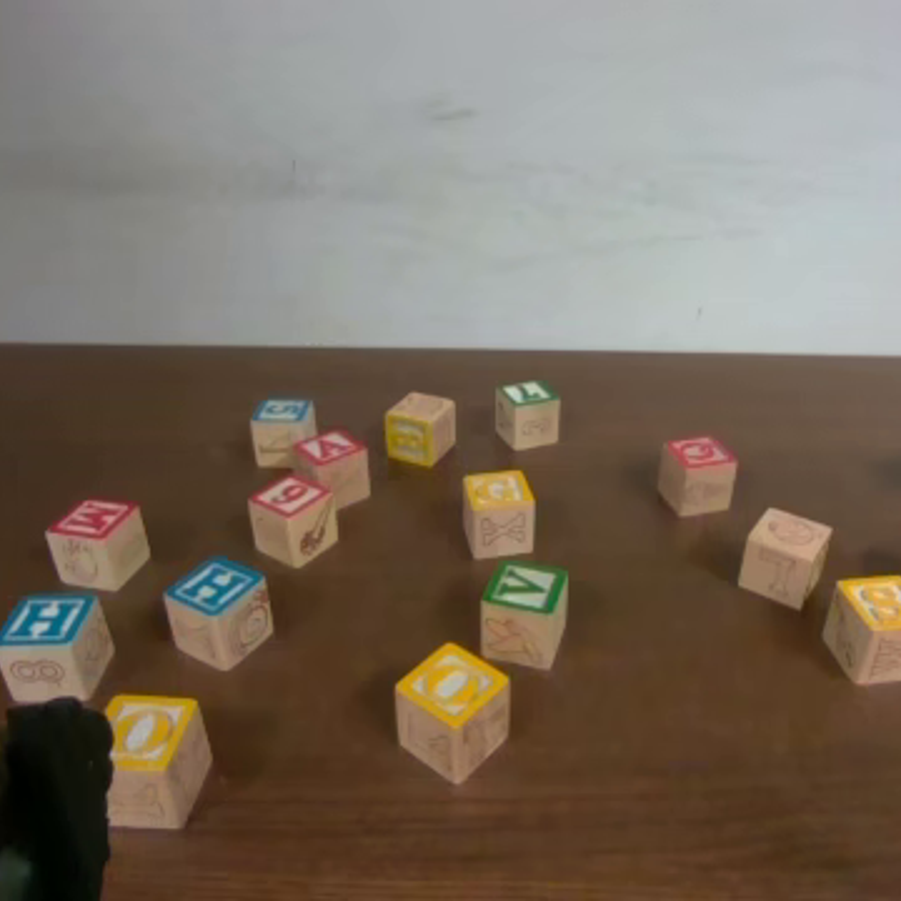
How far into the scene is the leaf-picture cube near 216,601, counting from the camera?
0.333 m
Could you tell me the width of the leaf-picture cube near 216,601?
0.046 m
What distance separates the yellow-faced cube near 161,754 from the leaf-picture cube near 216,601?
0.079 m
